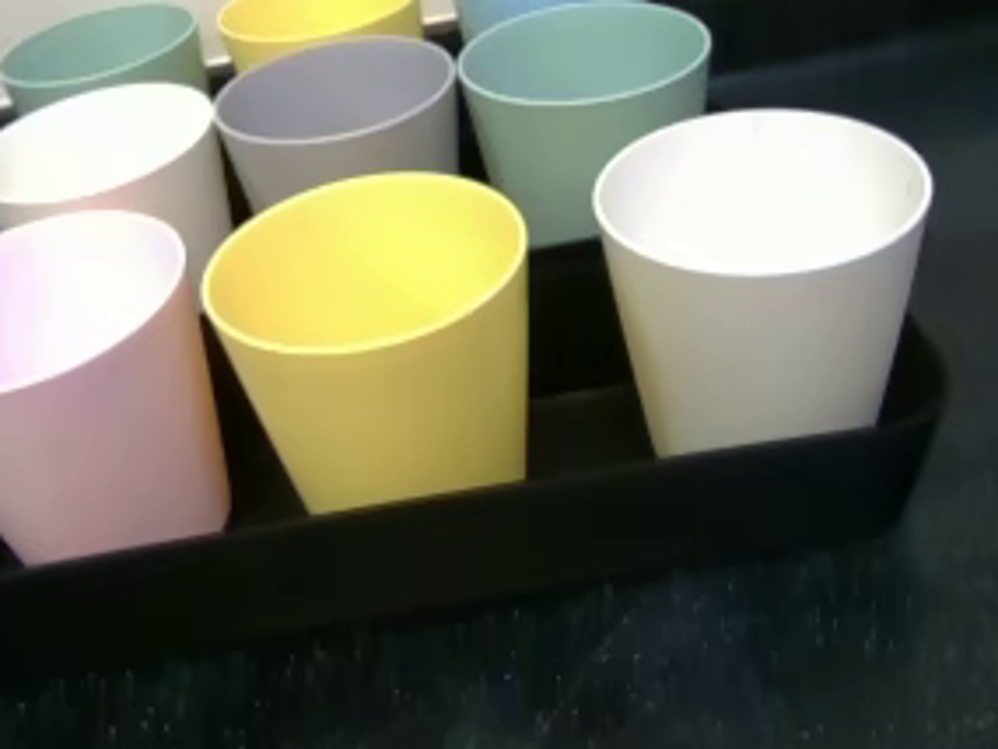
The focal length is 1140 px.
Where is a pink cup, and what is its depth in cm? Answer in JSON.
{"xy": [61, 386], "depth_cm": 24.5}
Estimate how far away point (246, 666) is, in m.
0.28
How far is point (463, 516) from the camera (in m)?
0.26
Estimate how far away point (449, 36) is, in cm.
46.2
